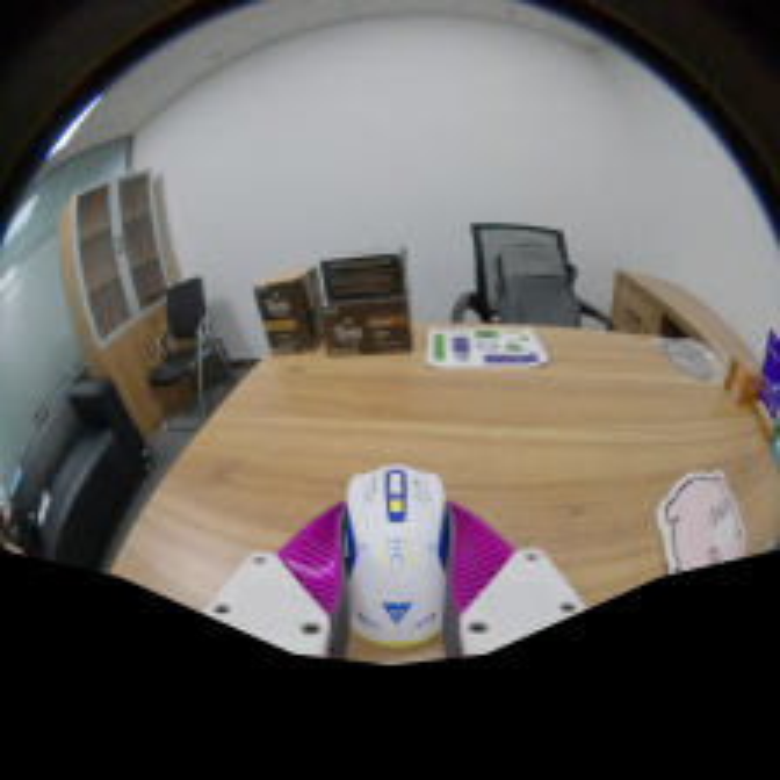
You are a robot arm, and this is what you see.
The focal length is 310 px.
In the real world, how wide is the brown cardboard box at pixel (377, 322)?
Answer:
Probably around 0.089 m.
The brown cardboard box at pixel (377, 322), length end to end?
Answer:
0.146 m or so.
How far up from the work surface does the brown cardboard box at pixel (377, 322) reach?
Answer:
It's 0.095 m tall.
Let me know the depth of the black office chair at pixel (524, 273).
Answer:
Looks like 1.016 m.
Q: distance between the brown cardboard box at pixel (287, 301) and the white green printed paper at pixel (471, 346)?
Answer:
I get 0.334 m.
